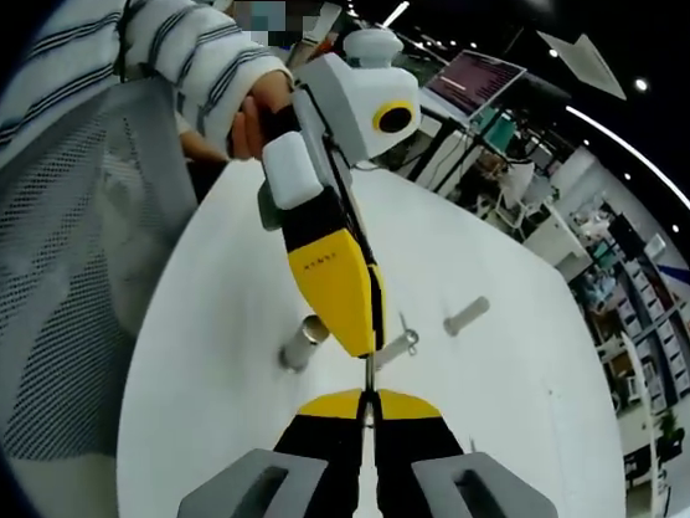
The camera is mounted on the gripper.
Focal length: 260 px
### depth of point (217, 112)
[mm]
Approximately 151 millimeters

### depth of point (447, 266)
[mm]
Approximately 409 millimeters

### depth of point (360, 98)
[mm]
Approximately 129 millimeters

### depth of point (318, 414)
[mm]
Approximately 81 millimeters

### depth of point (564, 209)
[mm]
Approximately 3865 millimeters

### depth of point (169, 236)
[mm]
Approximately 239 millimeters

